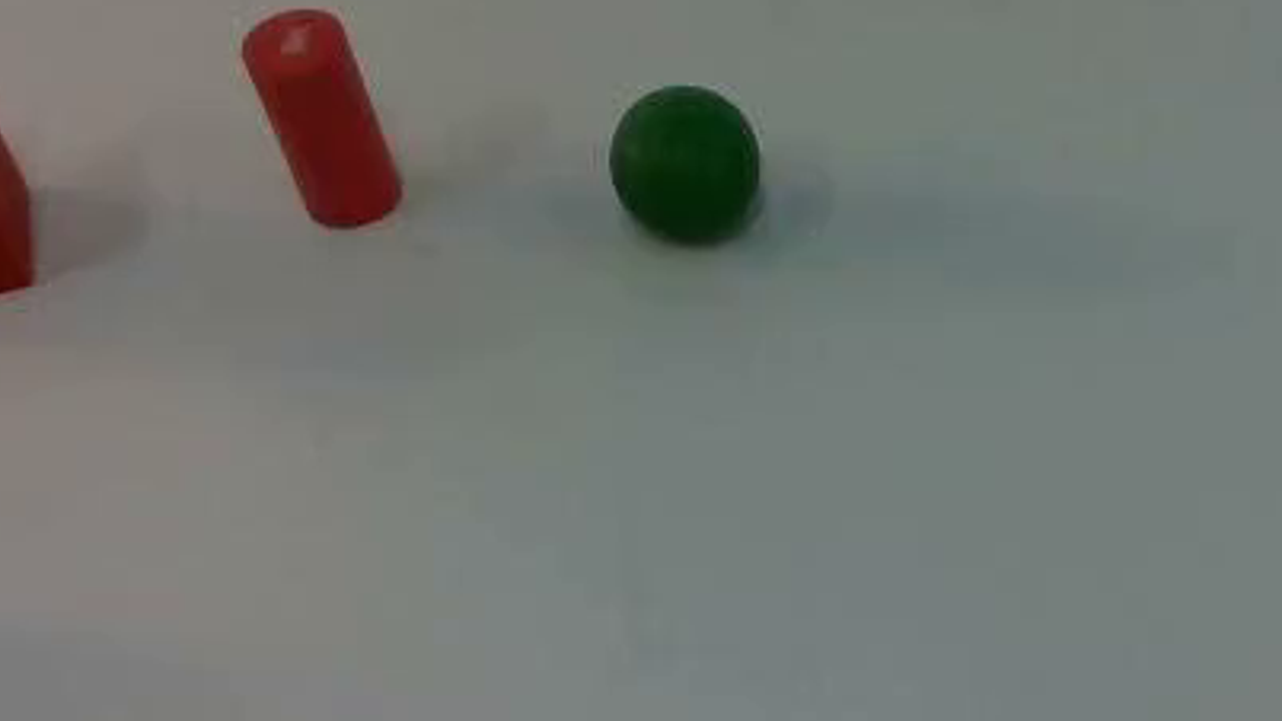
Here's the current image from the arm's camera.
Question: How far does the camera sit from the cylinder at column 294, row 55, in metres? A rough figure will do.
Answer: 0.55 m.

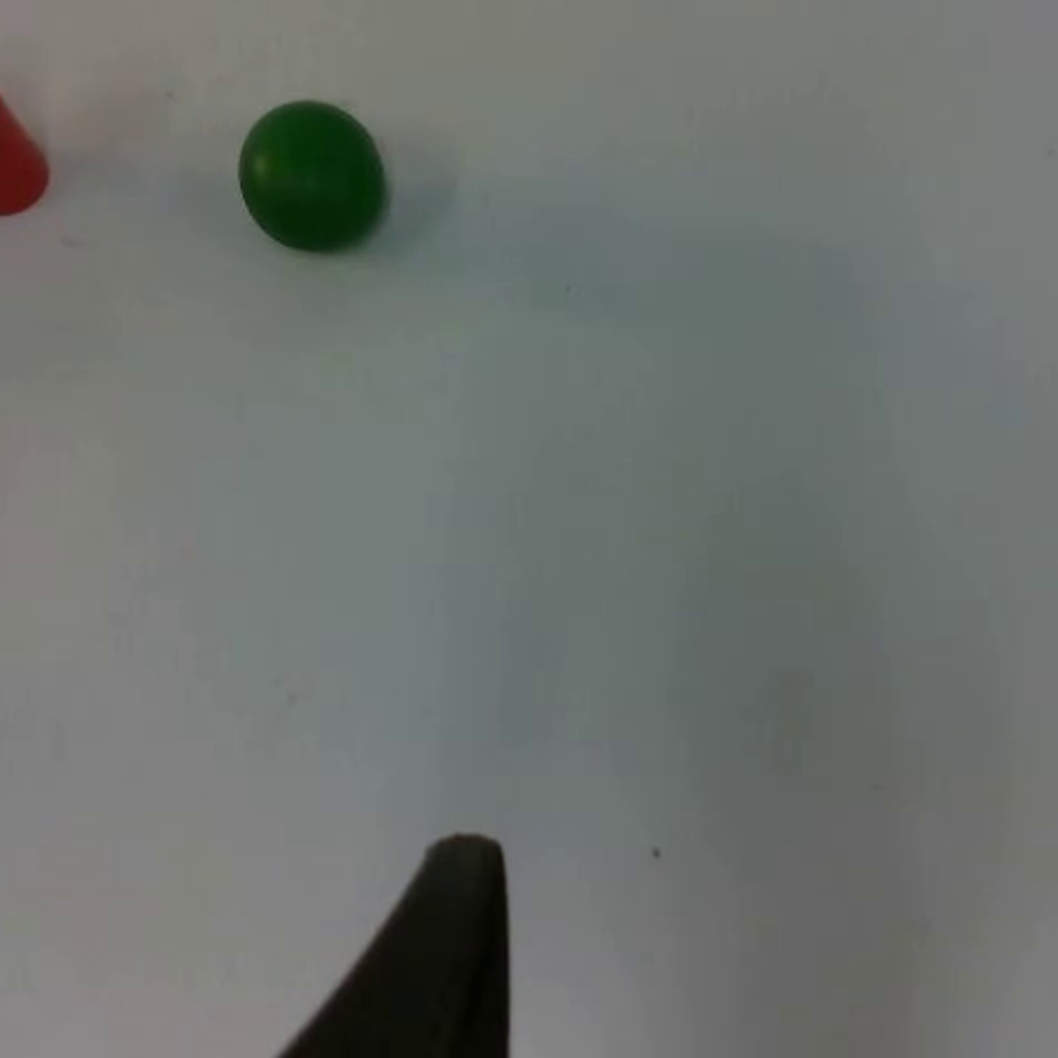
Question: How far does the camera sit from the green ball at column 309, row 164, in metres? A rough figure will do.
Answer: 0.40 m.

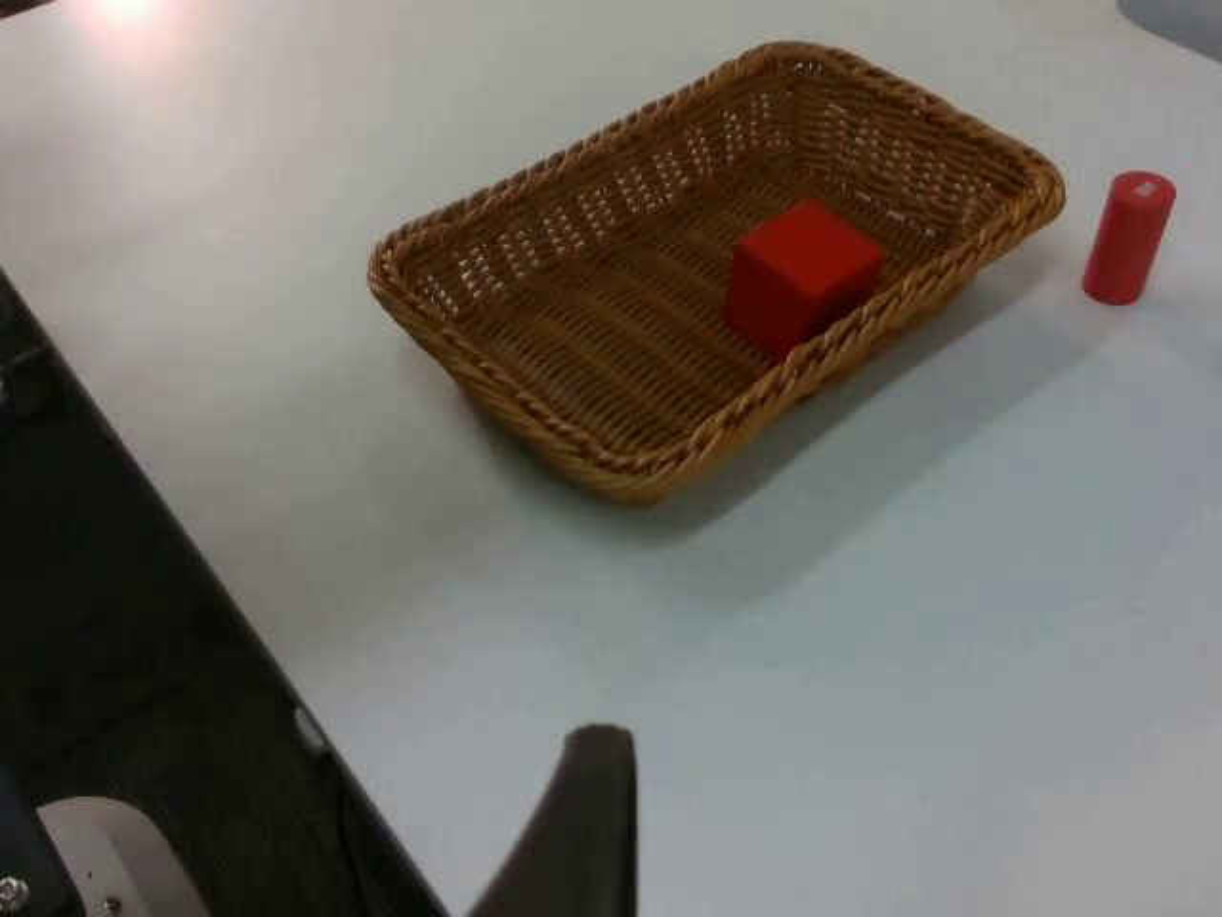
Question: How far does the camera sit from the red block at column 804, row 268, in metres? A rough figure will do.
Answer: 0.51 m.

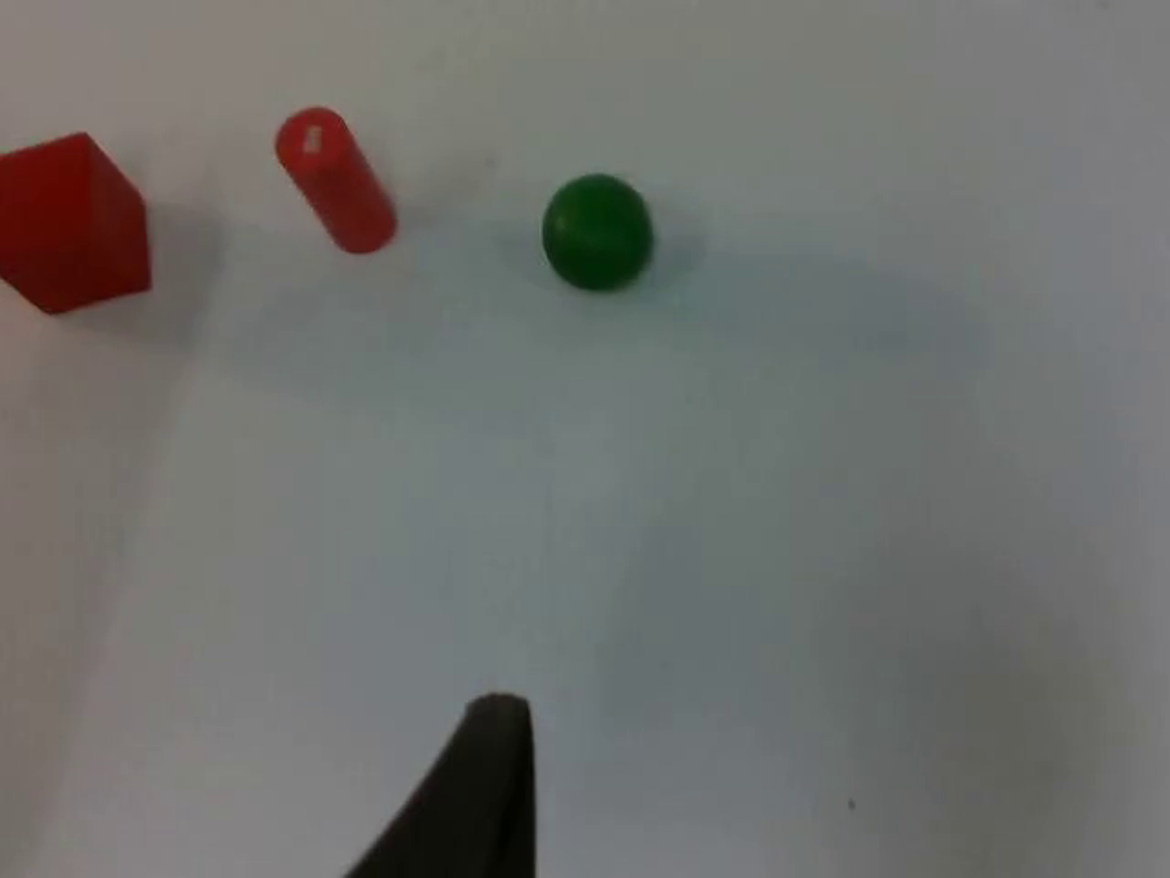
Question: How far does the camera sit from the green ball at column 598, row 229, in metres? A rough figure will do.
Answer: 0.43 m.

